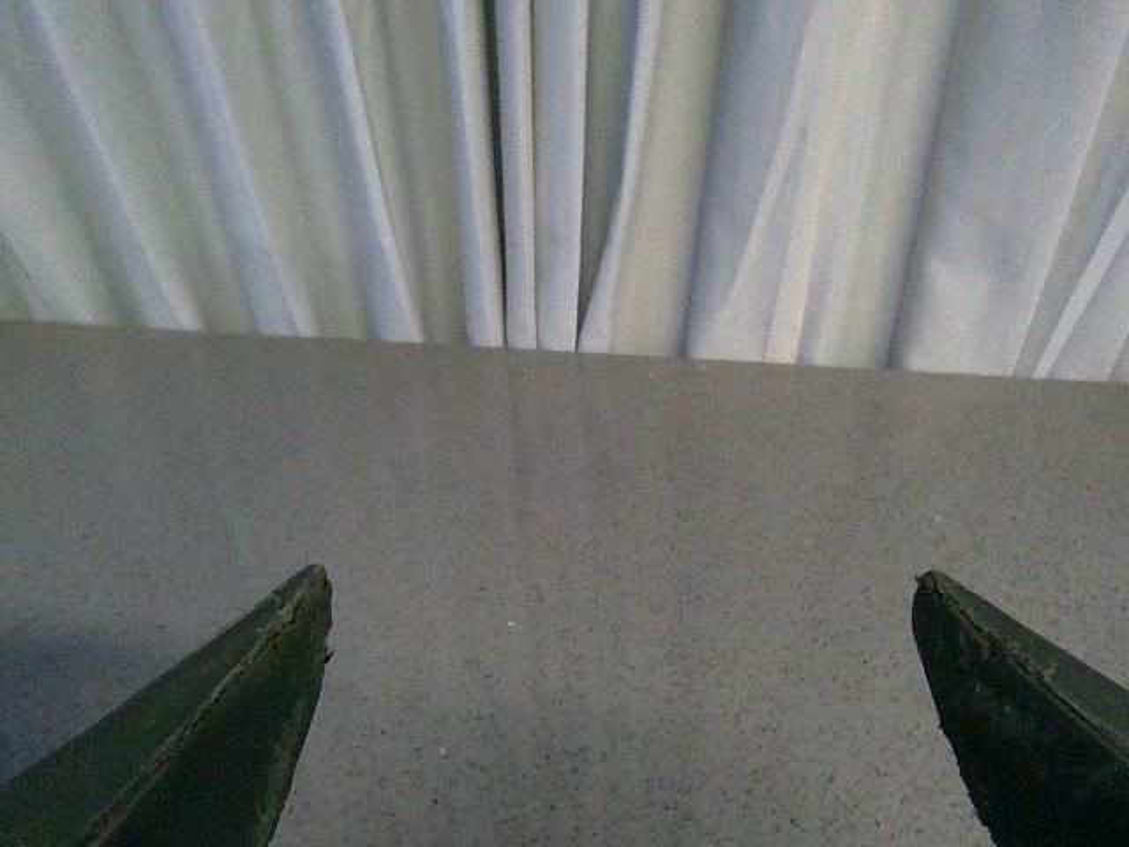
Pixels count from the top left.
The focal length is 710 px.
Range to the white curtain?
54.0 cm
